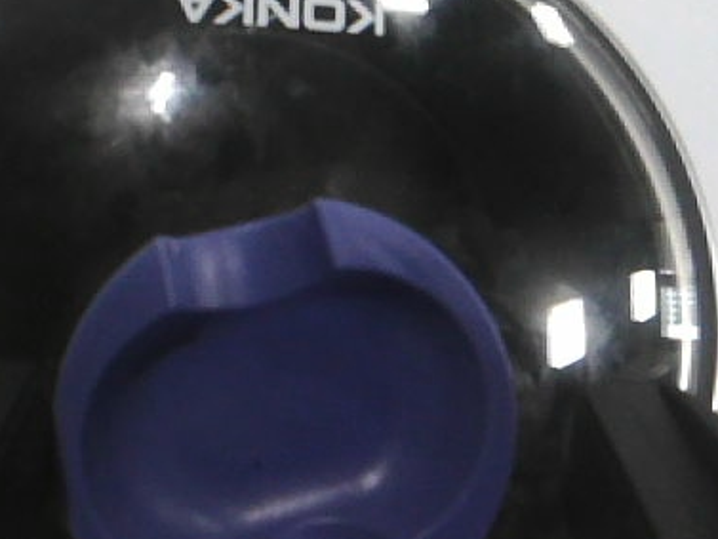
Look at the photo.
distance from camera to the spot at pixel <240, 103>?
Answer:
approx. 15.7 centimeters
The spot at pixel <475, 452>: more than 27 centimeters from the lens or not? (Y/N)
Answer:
N
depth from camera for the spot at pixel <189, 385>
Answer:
approx. 12.0 centimeters
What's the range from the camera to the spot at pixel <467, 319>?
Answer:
approx. 12.2 centimeters
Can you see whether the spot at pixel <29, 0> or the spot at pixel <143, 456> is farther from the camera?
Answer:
the spot at pixel <29, 0>
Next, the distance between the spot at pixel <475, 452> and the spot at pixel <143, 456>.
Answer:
approx. 4.3 centimeters
